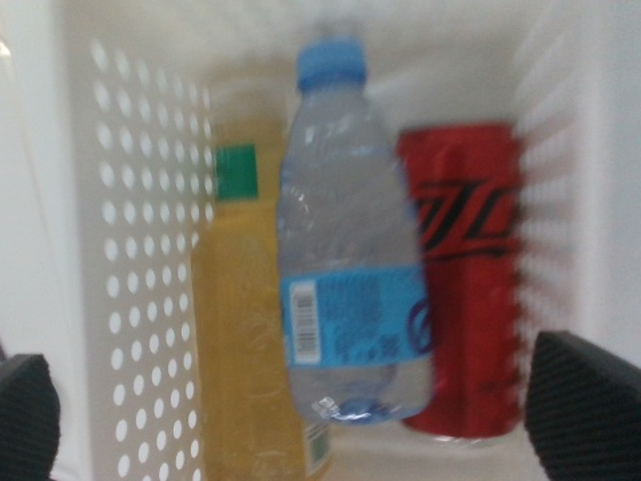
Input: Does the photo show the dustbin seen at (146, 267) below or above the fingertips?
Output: above
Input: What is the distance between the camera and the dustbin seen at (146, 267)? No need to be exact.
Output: 0.27 metres
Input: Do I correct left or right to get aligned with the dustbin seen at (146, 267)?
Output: left
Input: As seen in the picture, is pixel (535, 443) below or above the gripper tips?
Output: below
